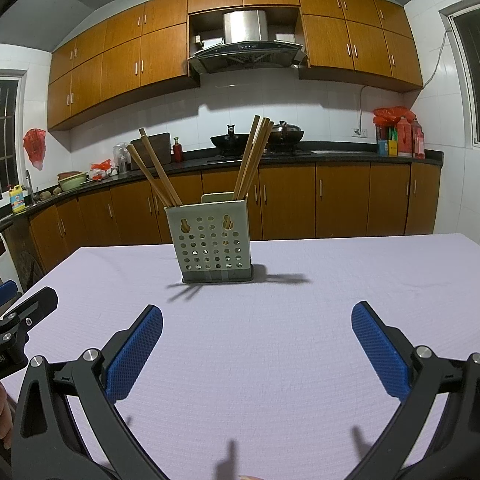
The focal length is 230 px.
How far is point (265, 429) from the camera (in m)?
0.155
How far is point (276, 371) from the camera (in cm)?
22.1
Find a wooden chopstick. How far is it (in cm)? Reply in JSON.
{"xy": [162, 175], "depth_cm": 31.6}
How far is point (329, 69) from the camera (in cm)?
137.3
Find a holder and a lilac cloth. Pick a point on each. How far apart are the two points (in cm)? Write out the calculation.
Holder: pixel (212, 252), depth: about 37.7 cm
Lilac cloth: pixel (263, 365), depth: about 23.1 cm
Offset in the image plane: about 14.7 cm
Depth offset = 37.7 - 23.1 = 14.6 cm
Straight-line distance = sqrt(offset in the image plane^2 + depth offset^2) = sqrt(14.7^2 + 14.6^2) = 20.7 cm
